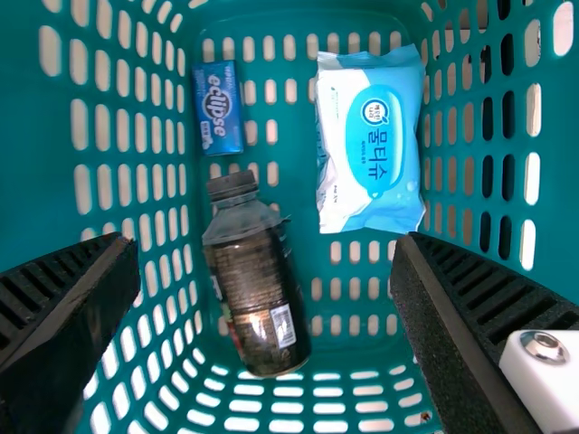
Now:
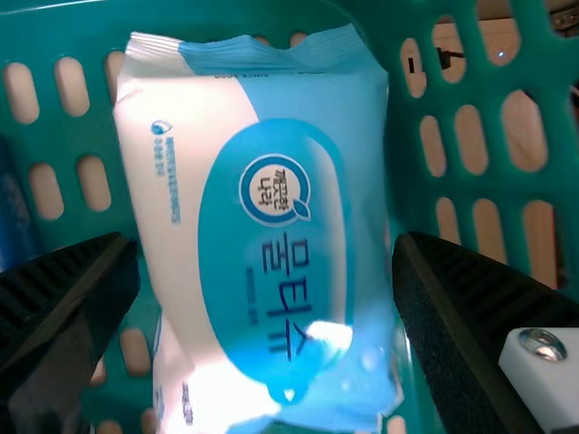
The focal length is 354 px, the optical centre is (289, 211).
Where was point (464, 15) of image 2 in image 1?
[441, 30]
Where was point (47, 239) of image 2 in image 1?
[246, 114]
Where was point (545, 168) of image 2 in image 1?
[456, 92]
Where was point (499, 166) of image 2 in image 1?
[445, 94]
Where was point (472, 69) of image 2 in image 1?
[442, 52]
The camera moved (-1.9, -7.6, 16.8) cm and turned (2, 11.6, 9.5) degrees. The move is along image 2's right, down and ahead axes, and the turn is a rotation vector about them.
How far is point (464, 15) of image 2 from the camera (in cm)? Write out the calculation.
In image 1: (441, 30)
Lens distortion: small
Corrected for the turn = (441, 30) rotated by (-2, -11.6, -9.5) degrees = (332, 39)
Parallax in x = 332 − 464 = -132 px
Pixels from centre = 332 − 289 = 43 px
Depth = (focal length × move right − pixels from centre × move ahead) ÷ parallax = (354 × (-1.9) − 43 × 16.8) ÷ (-132) = (-672.6 − 722.4) ÷ (-132) = -1395 ÷ (-132) = 10.6 cm
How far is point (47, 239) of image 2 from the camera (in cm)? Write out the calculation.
In image 1: (246, 114)
Lens distortion: small
Corrected for the turn = (246, 114) rotated by (-2, -11.6, -9.5) degrees = (156, 137)
Parallax in x = 156 − 47 = 109 px
Pixels from centre = 156 − 289 = -133 px
Depth = (focal length × move right − pixels from centre × move ahead) ÷ parallax = (354 × (-1.9) − (-133) × 16.8) ÷ 109 = (-672.6 − (-2234.4)) ÷ 109 = 1561.8 ÷ 109 = 14.3 cm
